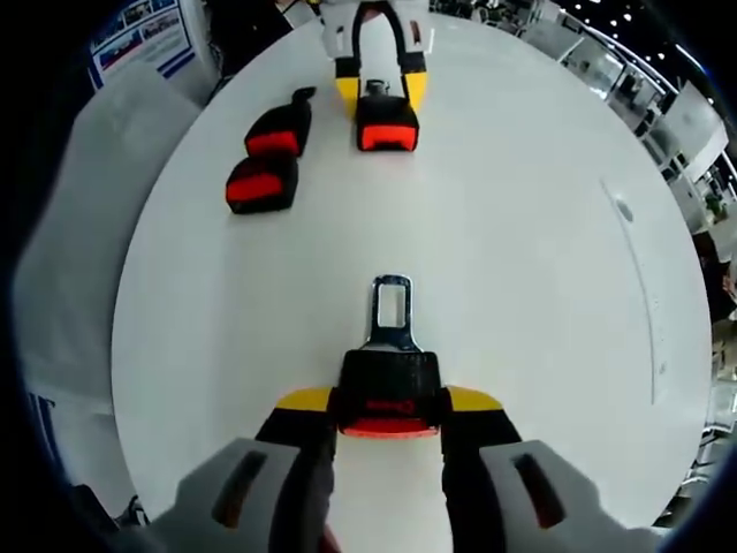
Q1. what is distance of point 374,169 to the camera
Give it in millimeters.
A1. 180 mm

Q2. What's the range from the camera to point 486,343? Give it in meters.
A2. 0.136 m

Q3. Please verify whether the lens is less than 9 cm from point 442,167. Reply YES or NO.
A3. NO

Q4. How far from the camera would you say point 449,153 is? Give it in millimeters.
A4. 189 mm

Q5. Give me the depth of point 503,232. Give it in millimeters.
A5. 162 mm

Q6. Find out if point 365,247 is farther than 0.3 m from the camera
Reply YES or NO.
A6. NO

